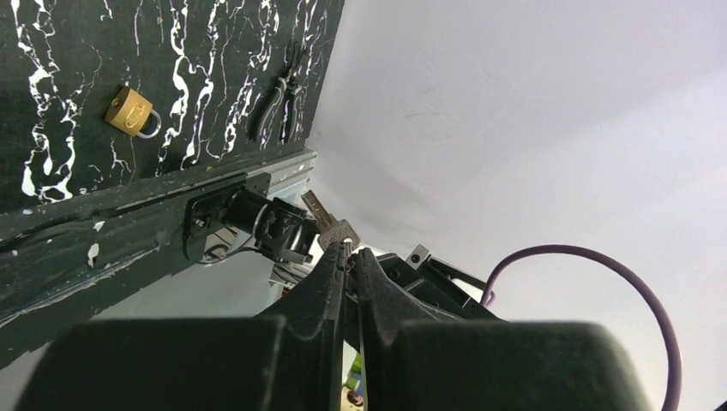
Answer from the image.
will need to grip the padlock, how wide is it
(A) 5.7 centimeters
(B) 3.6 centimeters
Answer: B
